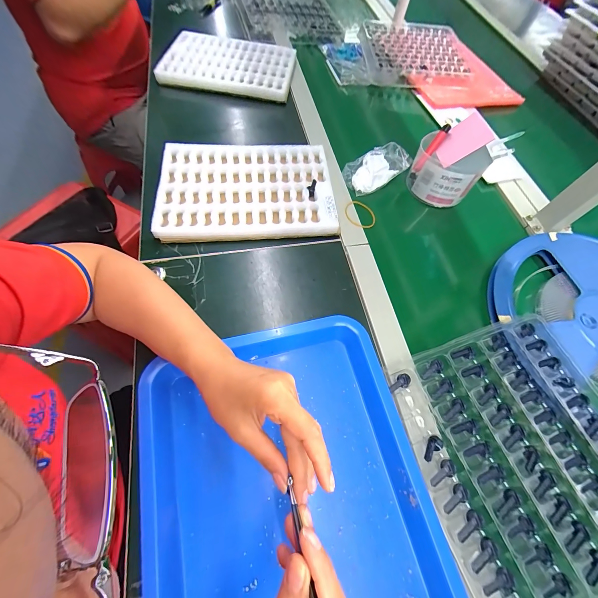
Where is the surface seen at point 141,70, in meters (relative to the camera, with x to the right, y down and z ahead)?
(-0.440, -0.639, 0.792)

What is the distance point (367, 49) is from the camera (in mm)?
691

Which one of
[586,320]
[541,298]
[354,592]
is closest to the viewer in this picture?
[354,592]

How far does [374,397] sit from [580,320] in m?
0.333

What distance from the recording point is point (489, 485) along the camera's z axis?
29.3cm

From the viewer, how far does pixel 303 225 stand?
427 mm

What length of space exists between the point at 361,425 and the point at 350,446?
2.5 centimetres

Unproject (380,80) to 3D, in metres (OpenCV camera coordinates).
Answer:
(0.193, -0.514, 0.664)

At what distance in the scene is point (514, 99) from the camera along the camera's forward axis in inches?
26.21

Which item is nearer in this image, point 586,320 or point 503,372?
point 503,372

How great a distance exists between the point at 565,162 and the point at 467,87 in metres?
0.363

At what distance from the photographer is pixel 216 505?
0.284 metres

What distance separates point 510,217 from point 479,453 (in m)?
0.500

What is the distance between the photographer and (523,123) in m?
0.831

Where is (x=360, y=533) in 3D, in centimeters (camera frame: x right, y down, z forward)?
(6.1, 23.2, 28.0)

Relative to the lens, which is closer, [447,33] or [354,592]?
[354,592]

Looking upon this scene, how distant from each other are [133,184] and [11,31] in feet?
1.911

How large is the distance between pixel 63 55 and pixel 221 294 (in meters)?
0.841

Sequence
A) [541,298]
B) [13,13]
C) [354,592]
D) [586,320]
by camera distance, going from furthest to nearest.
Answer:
[13,13] → [541,298] → [586,320] → [354,592]

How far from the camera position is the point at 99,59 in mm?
699

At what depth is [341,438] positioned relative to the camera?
319 mm

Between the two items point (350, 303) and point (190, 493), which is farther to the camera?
point (350, 303)

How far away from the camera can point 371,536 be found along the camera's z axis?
0.280m
